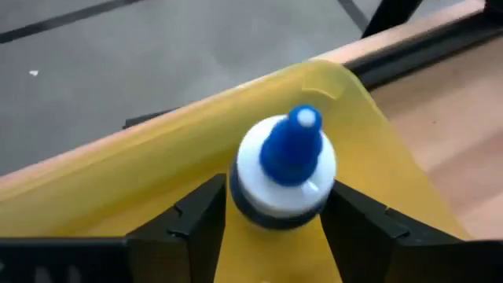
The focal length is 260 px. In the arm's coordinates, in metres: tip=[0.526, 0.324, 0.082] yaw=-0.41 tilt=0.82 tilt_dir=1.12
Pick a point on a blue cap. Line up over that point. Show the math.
Blue cap: pixel (284, 167)
Going straight down, the gripper lands at: (277, 188)
Offset right in the picture ≈ -0.004 m
Offset up in the picture ≈ -0.007 m (measured in the arm's xy plane; from this camera angle, the point appears above the landing spot)
Picture right, in the arm's axes = (cos(yaw), sin(yaw)) = (cos(-0.41), sin(-0.41)) = (0.917, -0.399)
Picture up, in the arm's axes = (-sin(yaw), cos(yaw)) = (0.399, 0.917)
Move = offset right × picture right + offset up × picture up = -0.004 × (0.917, -0.399) + (-0.007) × (0.399, 0.917) = (-0.006, -0.005) m
New position = tip + move = (0.526, 0.324) + (-0.006, -0.005) = (0.520, 0.319) m
Distance to move = √((-0.006)² + (-0.005)²) = 0.008 m
Lined up before moving (within 0.02 m)? 0.008 < 0.02, so yes
